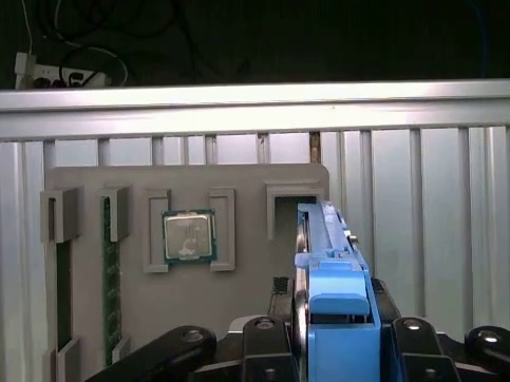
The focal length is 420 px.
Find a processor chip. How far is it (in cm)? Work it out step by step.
Pixel: (188, 229)
Edges: (188, 210), (190, 261)
Apparent span = sqrt((190 - 188)**2 + (261 - 210)**2) = 51 px
True span ~ 3.6 cm
Distance from the camera = focal length * true span / apparent span = 420 * 3.6 / 51 = 29.6 cm
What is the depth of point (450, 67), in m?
1.195
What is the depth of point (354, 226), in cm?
32.4
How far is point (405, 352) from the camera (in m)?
0.097
